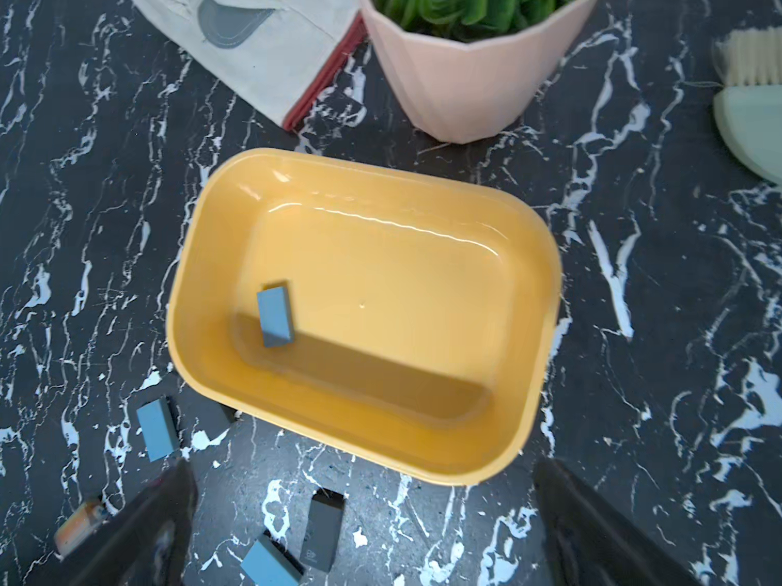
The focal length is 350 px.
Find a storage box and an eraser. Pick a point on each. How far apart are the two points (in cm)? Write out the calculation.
Storage box: at (198, 298), depth ≈ 26.4 cm
Eraser: at (275, 313), depth ≈ 28.2 cm
Gap across the image ≈ 5.5 cm
Depth gap = 28.2 - 26.4 = 1.8 cm
Distance = sqrt(gap across the image^2 + depth gap^2) = sqrt(5.5^2 + 1.8^2) = 5.8 cm
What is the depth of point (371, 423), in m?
0.24
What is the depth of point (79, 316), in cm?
33.8
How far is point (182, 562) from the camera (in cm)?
8.3
